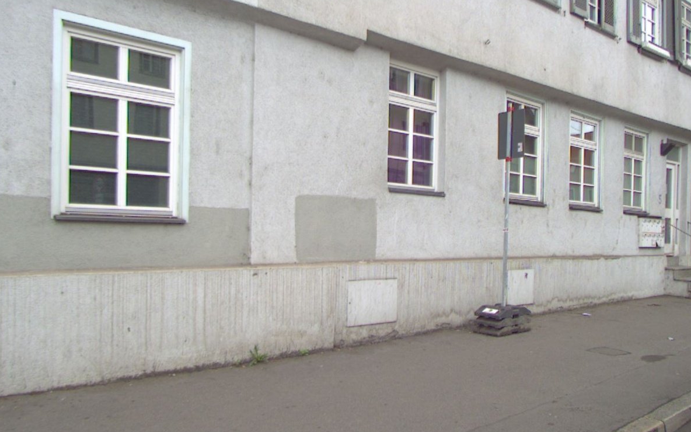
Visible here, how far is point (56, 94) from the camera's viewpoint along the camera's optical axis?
16.0ft

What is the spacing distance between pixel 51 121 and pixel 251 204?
2.01m

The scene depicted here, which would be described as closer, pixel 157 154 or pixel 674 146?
pixel 157 154

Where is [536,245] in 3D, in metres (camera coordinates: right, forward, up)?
(3.11, 9.47, -0.47)

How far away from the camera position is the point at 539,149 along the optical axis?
9.77m

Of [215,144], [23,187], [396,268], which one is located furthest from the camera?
[396,268]

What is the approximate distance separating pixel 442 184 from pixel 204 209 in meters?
3.62

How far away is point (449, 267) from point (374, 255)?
4.35ft

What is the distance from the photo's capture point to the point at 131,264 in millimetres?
5260

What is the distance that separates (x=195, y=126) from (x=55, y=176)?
4.51ft

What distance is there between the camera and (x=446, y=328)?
25.4 feet

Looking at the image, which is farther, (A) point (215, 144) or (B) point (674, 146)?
(B) point (674, 146)

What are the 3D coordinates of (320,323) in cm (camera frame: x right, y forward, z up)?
(-28, 637, -115)

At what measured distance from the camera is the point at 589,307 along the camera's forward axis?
10079mm

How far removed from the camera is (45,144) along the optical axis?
4840 mm

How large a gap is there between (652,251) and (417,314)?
7.24 m

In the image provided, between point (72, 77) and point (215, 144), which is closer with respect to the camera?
point (72, 77)

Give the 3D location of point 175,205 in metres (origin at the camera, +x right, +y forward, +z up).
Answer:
(-1.65, 5.62, 0.10)

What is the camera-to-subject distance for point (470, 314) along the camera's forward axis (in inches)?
322

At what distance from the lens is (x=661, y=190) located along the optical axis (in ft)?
41.1

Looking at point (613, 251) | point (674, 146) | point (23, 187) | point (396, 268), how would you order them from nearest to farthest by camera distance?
point (23, 187), point (396, 268), point (613, 251), point (674, 146)

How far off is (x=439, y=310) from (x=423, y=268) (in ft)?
2.09

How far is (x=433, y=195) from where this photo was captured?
7.84m
